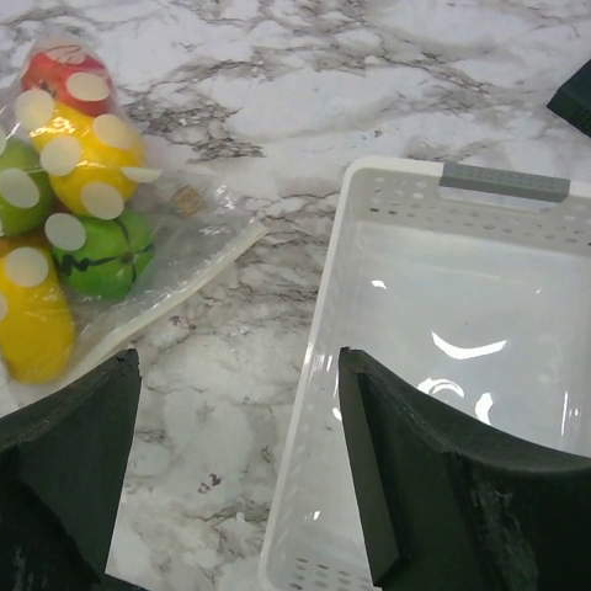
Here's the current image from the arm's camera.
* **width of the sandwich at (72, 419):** sandwich not visible
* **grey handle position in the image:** (505, 182)
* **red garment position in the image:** not in this picture
